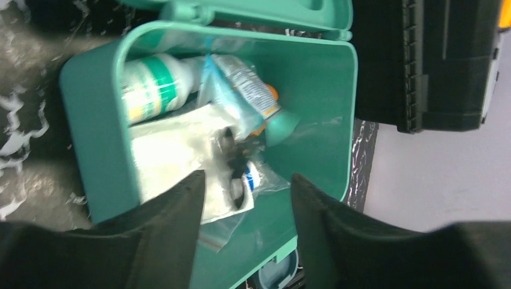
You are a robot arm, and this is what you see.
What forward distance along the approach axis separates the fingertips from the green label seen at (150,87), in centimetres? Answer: 6.8 cm.
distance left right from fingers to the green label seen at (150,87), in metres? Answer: Left: 0.068 m.
